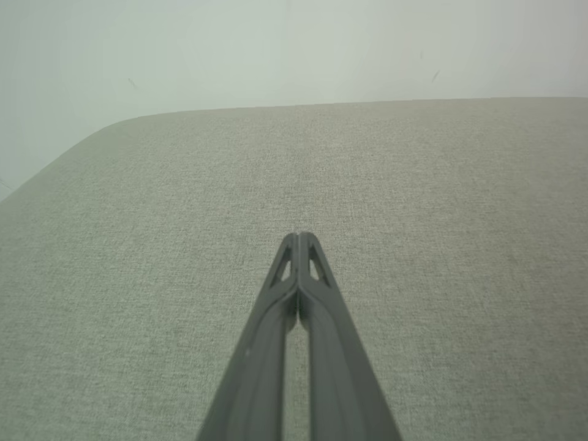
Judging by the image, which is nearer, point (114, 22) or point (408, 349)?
point (408, 349)

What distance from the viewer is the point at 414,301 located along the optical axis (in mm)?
180

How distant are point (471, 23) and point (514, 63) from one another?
0.122 m

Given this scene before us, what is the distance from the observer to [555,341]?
157 millimetres

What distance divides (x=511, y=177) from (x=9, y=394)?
39.2cm

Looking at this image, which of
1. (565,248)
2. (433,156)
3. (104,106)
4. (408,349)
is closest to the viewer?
(408,349)

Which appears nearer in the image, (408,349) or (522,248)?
(408,349)

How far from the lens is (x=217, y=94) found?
0.604m

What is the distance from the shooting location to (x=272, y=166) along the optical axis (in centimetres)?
29.3

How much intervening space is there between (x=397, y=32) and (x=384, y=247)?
50.5cm

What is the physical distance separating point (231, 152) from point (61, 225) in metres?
0.175

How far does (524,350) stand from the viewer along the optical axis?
0.511ft

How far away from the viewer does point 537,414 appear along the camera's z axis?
13.6 cm

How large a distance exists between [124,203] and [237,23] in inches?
16.86

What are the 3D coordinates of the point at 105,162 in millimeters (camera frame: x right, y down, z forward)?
(-225, -69, 352)

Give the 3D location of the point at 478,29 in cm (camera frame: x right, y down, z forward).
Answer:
(33.5, -34.8, 52.9)

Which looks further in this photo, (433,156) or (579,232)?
(433,156)

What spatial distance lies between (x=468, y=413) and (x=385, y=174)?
0.190 metres

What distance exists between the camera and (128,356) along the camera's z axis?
0.168 meters

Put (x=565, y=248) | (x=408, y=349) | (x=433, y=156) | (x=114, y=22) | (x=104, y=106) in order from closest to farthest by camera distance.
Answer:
(x=408, y=349) < (x=565, y=248) < (x=433, y=156) < (x=114, y=22) < (x=104, y=106)

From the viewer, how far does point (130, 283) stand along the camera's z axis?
205mm

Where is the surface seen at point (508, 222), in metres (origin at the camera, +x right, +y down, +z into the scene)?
(0.161, 0.001, 0.217)

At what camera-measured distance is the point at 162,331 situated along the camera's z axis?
0.584ft
